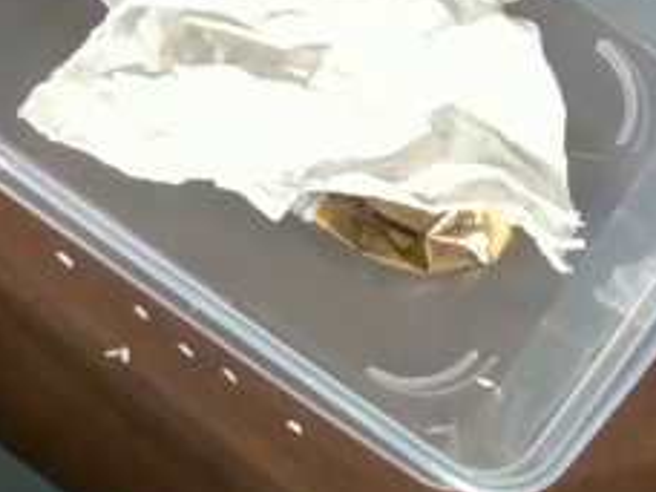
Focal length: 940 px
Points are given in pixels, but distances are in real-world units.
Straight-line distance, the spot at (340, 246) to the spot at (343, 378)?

46 millimetres.

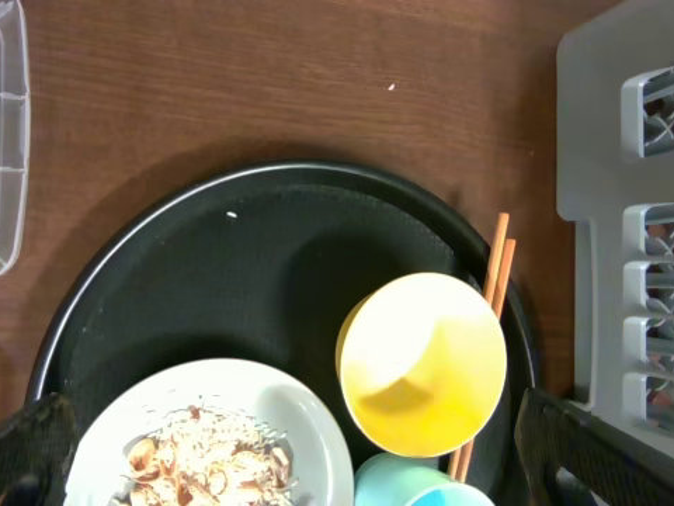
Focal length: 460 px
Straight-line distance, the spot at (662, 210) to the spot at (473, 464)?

235 millimetres.

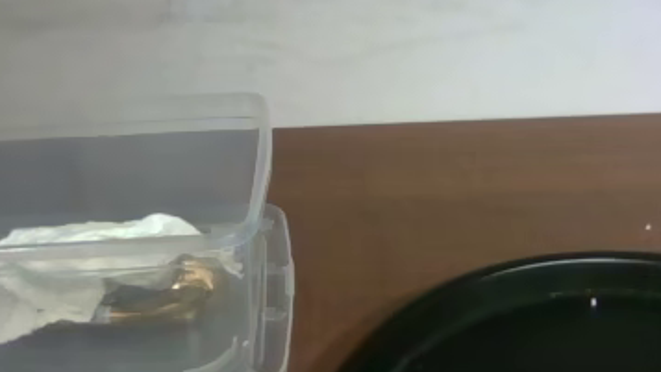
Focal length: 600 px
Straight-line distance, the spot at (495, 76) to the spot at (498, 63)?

13 millimetres.

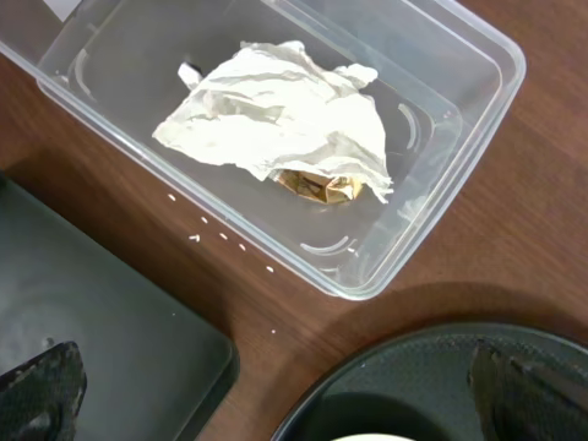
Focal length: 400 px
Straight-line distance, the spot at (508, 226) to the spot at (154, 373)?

313 millimetres.

